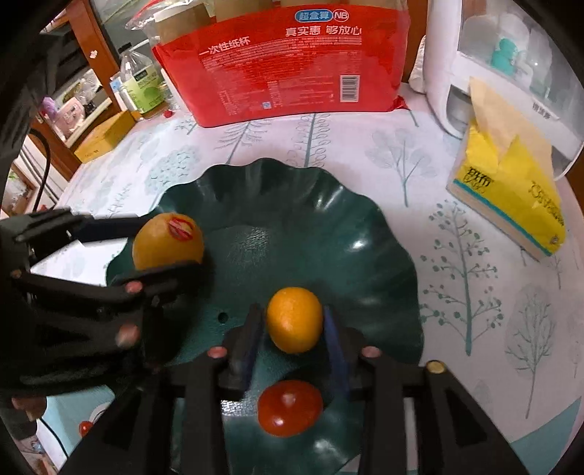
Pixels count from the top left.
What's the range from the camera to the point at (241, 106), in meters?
about 0.227 meters
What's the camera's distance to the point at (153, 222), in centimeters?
about 12.8 centimeters
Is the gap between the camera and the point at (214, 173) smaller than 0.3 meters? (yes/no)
yes
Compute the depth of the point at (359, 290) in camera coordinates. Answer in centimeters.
about 13.0 centimeters
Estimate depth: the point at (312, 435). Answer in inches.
about 3.8 inches
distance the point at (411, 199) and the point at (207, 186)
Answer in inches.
about 6.9 inches
